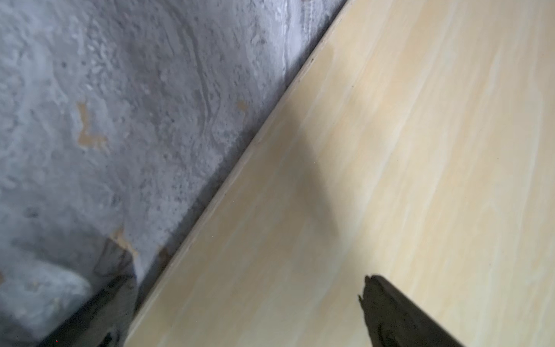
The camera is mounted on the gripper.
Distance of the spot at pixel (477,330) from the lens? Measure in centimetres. Approximately 15.3cm.
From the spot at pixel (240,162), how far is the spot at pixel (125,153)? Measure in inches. Approximately 1.9in.
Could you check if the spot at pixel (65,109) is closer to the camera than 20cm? Yes.
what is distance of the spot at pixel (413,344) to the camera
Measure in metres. Approximately 0.074m.
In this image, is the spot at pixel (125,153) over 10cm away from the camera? No.
